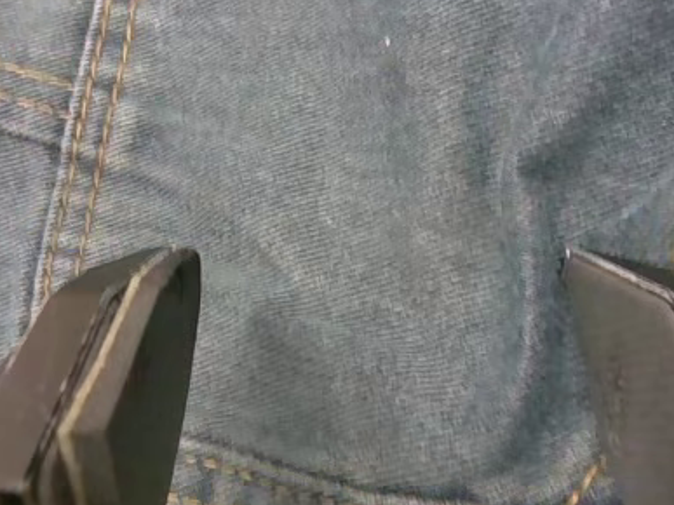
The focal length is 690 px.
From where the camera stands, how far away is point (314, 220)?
118 mm

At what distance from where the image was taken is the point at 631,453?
8.2 centimetres

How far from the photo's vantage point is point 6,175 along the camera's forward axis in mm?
135

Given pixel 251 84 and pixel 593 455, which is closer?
pixel 593 455

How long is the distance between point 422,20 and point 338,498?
80 mm

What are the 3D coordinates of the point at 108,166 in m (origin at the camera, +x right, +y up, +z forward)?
(-0.045, 0.017, 0.135)

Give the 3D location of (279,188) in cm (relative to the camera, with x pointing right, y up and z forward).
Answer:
(-1.0, 1.1, 12.2)

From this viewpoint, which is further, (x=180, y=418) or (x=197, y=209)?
(x=197, y=209)

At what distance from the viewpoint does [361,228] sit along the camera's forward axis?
0.114 metres

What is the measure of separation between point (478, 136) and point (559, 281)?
2.6 centimetres

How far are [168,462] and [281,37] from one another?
0.272 ft

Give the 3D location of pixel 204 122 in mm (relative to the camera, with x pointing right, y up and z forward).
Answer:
(-26, 25, 132)

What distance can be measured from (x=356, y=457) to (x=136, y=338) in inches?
1.95

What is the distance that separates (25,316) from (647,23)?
114mm

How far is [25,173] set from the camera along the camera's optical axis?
13.5 centimetres

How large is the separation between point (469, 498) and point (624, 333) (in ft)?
0.111

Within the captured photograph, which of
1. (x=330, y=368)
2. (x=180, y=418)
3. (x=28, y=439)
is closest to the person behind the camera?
(x=28, y=439)

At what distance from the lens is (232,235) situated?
0.124m

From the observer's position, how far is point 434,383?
105 millimetres

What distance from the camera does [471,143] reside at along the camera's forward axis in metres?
0.108

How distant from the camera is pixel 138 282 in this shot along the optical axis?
0.261ft

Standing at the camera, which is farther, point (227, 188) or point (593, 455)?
point (227, 188)

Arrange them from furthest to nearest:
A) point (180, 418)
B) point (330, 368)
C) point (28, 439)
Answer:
point (330, 368), point (180, 418), point (28, 439)
